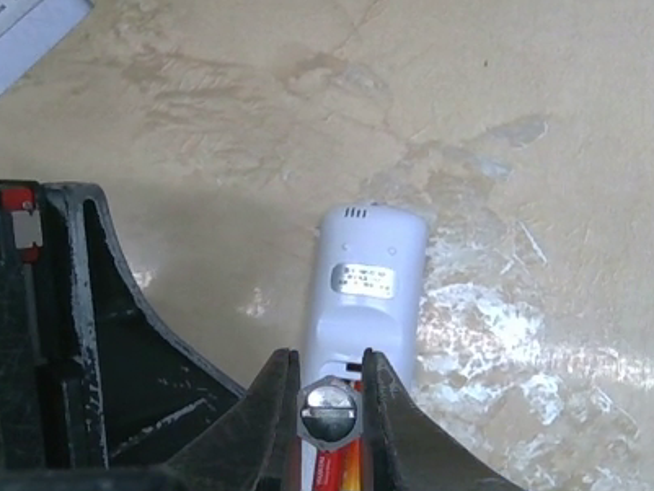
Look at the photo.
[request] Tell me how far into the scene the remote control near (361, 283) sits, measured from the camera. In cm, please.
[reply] 25.7
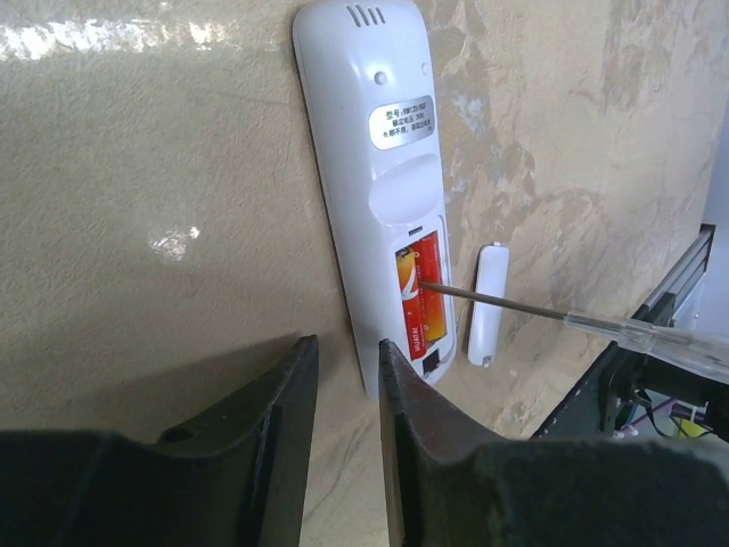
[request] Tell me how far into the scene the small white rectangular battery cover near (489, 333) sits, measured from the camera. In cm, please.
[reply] 22.7
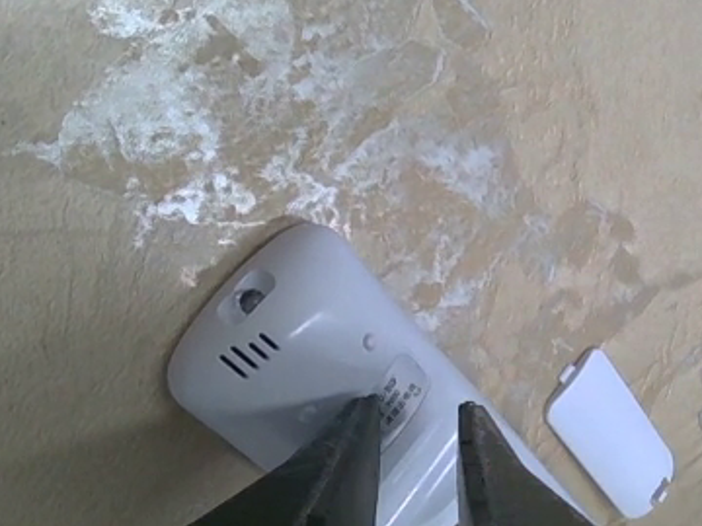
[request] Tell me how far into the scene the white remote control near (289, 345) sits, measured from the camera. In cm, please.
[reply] 14.2
